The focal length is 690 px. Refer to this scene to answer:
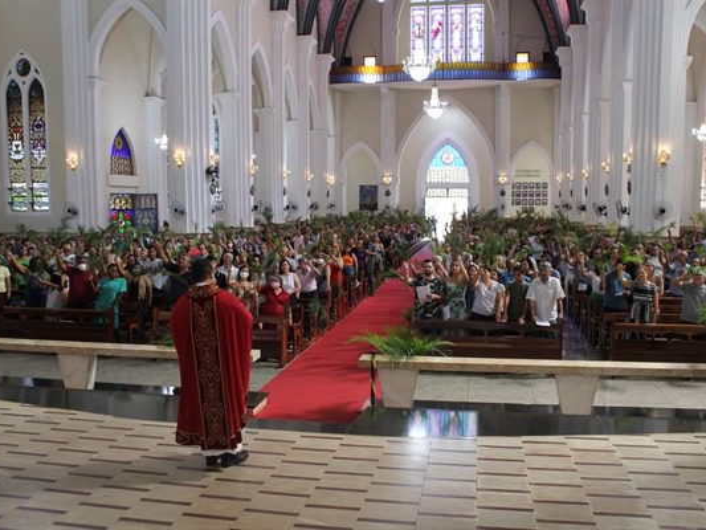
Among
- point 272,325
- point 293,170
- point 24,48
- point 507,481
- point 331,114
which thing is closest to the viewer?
point 507,481

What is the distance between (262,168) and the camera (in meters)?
26.9

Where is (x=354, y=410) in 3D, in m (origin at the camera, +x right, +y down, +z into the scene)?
(0.01, 1.50, 7.16)

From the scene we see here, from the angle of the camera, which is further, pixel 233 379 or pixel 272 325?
pixel 272 325

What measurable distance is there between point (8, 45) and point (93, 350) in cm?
1739

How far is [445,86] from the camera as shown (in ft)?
119

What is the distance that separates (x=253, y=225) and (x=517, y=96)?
19669mm

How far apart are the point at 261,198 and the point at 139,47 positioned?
23.5ft

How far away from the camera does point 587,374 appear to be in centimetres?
622

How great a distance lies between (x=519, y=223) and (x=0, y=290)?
19601mm

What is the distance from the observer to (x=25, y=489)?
15.2 feet

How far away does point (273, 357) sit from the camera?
30.3 feet

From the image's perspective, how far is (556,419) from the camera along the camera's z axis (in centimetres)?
606

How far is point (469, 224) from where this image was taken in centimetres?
2494

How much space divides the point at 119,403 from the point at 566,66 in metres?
29.9

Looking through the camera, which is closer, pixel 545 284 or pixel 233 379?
pixel 233 379

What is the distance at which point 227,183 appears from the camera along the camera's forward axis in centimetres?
2266

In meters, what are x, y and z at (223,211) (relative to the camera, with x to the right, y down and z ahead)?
(-4.24, -1.75, 22.72)

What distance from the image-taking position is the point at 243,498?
4.46 m

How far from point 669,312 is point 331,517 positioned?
7.85 metres

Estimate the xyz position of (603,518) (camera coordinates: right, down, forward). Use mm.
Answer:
(1489, 1509, 4100)

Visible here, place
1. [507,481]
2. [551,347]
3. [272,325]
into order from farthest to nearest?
[272,325], [551,347], [507,481]

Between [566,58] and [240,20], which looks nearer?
[240,20]
